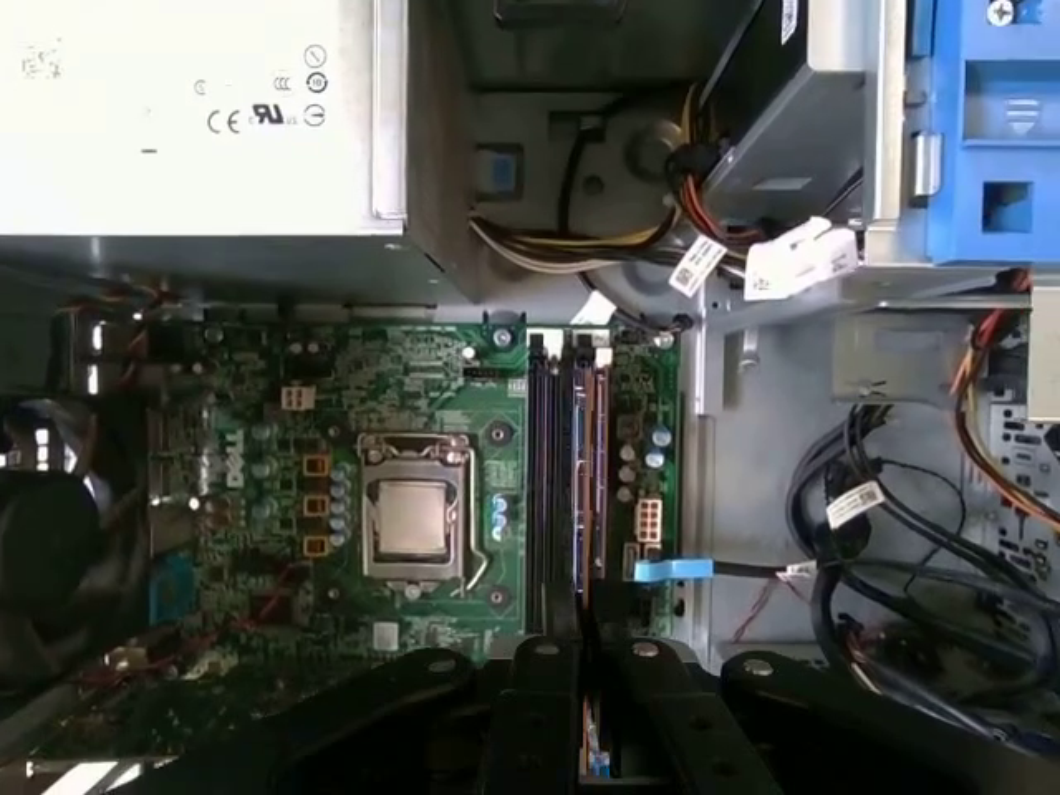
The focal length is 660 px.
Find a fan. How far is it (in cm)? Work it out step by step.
Position in the image: (75, 545)
Edge pixels: (74, 399), (74, 666)
Span in pixels = 666 - 399 = 267 px
True span ≈ 8.9 cm
Depth = focal length × true span / span in pixels = 660 × 8.9 / 267 = 22.0 cm
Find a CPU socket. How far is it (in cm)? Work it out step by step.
Position in the image: (418, 476)
Edge pixels: (416, 435), (419, 582)
Span in pixels = √((419 - 416)² + (582 - 435)²) = 147 px
True span ≈ 6.7 cm
Depth = focal length × true span / span in pixels = 660 × 6.7 / 147 = 30.1 cm
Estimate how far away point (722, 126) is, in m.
0.23
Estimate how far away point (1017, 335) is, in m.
0.25
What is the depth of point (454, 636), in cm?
30.1
